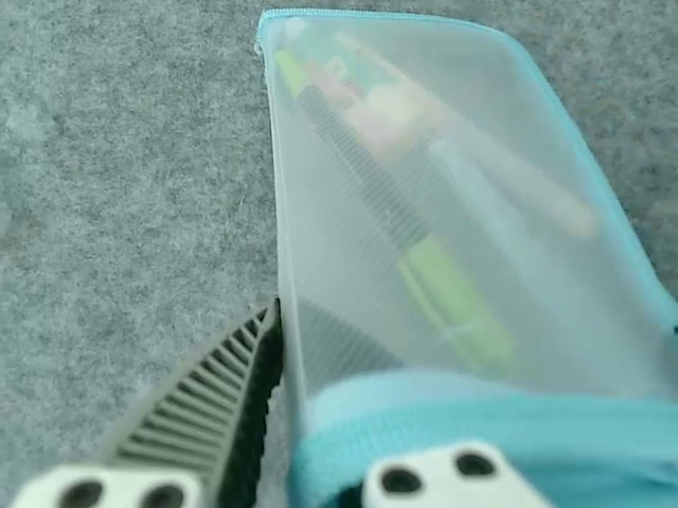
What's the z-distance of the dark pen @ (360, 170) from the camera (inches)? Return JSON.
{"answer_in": 6.7}
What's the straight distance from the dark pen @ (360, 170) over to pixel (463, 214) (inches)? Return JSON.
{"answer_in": 1.5}
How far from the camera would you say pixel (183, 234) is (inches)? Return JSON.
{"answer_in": 8.1}
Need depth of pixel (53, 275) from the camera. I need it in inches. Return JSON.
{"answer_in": 8.1}
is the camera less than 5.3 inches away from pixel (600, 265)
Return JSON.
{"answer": false}
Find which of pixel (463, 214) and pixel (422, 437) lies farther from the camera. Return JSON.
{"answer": "pixel (463, 214)"}
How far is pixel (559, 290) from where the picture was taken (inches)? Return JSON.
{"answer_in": 6.5}
